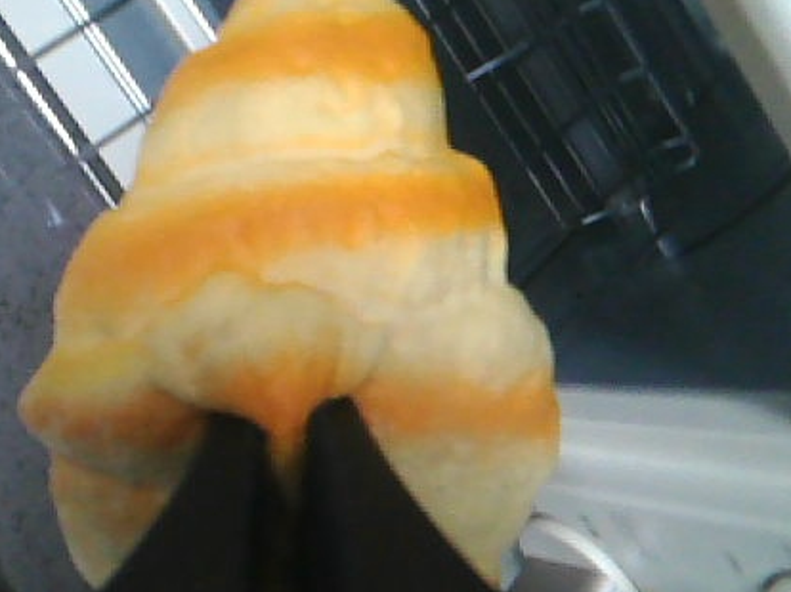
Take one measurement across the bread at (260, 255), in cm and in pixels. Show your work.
Actual span ~ 6.0 cm
Edge pixels: (73, 255), (507, 255)
Span in pixels = 507 - 73 = 434 px
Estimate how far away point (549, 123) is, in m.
0.339
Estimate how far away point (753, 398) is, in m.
0.197
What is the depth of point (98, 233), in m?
0.130
